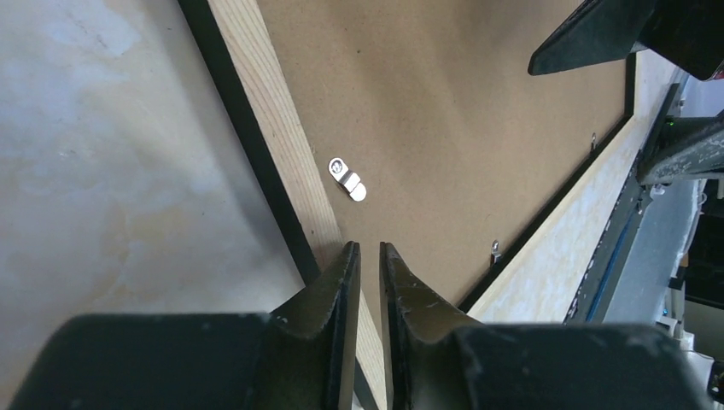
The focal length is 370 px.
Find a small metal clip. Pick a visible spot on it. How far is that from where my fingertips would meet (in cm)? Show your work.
Where the fingertips would meet: at (368, 253), depth ≈ 14.9 cm
Small metal clip: at (345, 177), depth ≈ 16.0 cm
Ahead = object depth − fingertip depth = 16.0 − 14.9 = 1.1 cm
Right of the fingertips ≈ -1.0 cm
Down from the fingertips ≈ -3.1 cm
Straight-line distance = √(ahead² + right² + down²) = √(1.1² + (-1.0)² + (-3.1)²) = 3.4 cm
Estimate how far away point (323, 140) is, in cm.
15.1
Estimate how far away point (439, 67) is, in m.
0.190
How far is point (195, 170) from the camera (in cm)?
12.7
